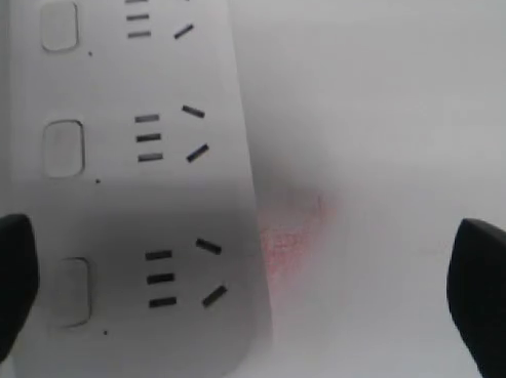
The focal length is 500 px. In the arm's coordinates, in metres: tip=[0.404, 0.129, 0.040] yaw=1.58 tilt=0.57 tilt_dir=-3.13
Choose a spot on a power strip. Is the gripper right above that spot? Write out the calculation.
Power strip: at (178, 221)
Where the gripper would land: (240, 275)
Offset right in the image: about -0.019 m
Offset up in the image: about 0.015 m
Image right, in the arm's axes = (cos(yaw), sin(yaw)) = (cos(1.58), sin(1.58)) = (-0.009, 1.000)
Image up, in the arm's axes = (-sin(yaw), cos(yaw)) = (-1.000, -0.009)
Move = offset right * image right + offset up * image up = -0.019 * (-0.009, 1.000) + 0.015 * (-1.000, -0.009) = (-0.015, -0.019) m
Goal = tip + move = (0.404, 0.129) + (-0.015, -0.019) = (0.389, 0.110) m
Length of the move = sqrt((-0.015)^2 + (-0.019)^2) = 0.024 m
Lined up (within 0.02 m)? 0.024 >= 0.02, so no
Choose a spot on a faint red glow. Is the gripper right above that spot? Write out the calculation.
Faint red glow: at (289, 236)
Where the gripper would land: (240, 275)
Offset right in the image: about 0.018 m
Offset up in the image: about 0.012 m
Image right, in the arm's axes = (cos(yaw), sin(yaw)) = (cos(1.58), sin(1.58)) = (-0.009, 1.000)
Image up, in the arm's axes = (-sin(yaw), cos(yaw)) = (-1.000, -0.009)
Move = offset right * image right + offset up * image up = 0.018 * (-0.009, 1.000) + 0.012 * (-1.000, -0.009) = (-0.012, 0.018) m
Goal = tip + move = (0.404, 0.129) + (-0.012, 0.018) = (0.392, 0.147) m
Length of the move = sqrt((-0.012)^2 + 0.018^2) = 0.022 m
Lined up (within 0.02 m)? 0.022 >= 0.02, so no
